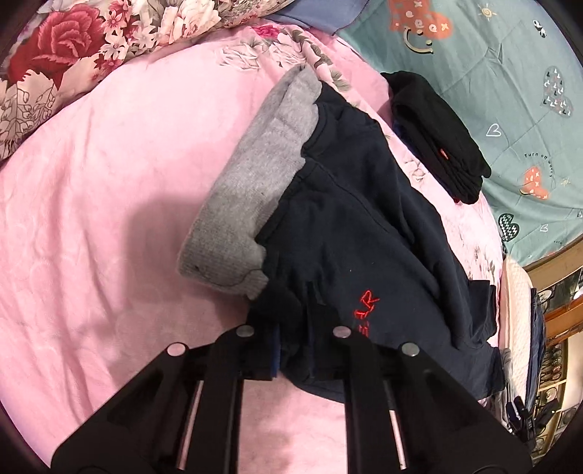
3D distance between the grey waistband at pixel (255, 182) and the navy pants at pixel (364, 233): 9 centimeters.
the folded black garment at pixel (437, 139) → the pink bedspread at pixel (109, 182) length: 39 centimeters.
further back: the red lettering at pixel (364, 310) or the folded black garment at pixel (437, 139): The folded black garment.
the spot at (121, 219) camera depth: 10 centimeters.
depth to the pink bedspread at pixel (109, 182): 10 centimeters.
